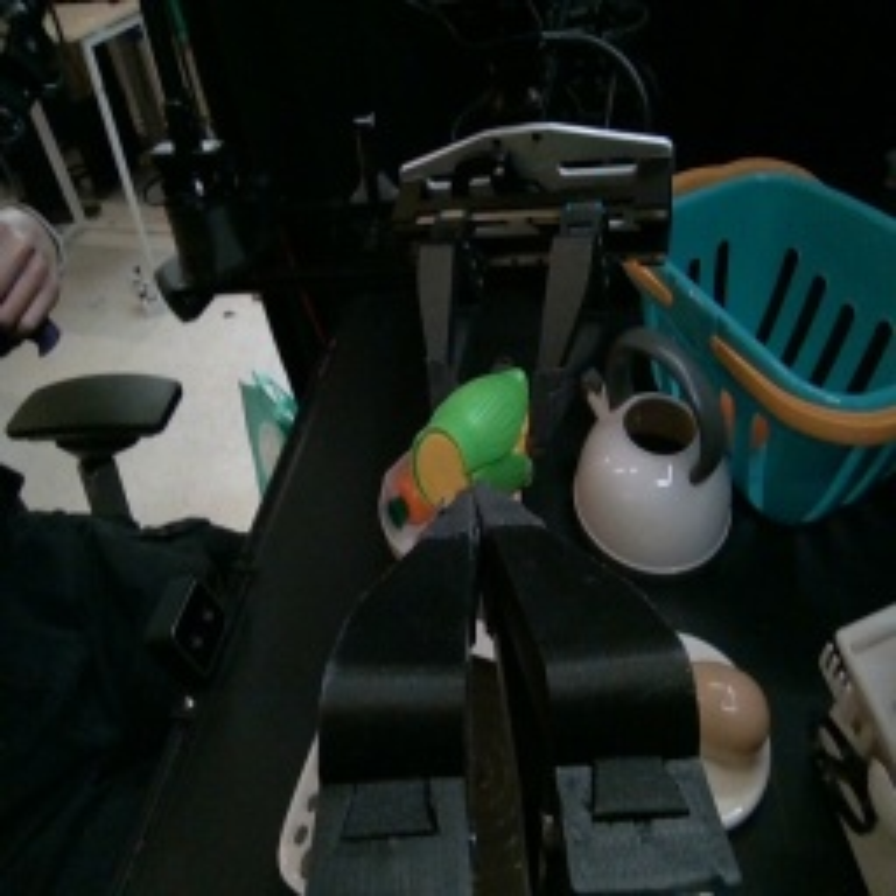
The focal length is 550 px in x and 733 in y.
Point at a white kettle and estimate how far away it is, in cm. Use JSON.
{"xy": [652, 488], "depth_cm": 38.8}
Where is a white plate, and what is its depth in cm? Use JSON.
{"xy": [740, 792], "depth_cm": 30.6}
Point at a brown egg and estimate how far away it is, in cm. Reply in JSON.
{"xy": [733, 708], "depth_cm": 30.7}
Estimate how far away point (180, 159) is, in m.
0.711
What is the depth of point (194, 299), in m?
0.764
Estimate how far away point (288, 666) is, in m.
0.407
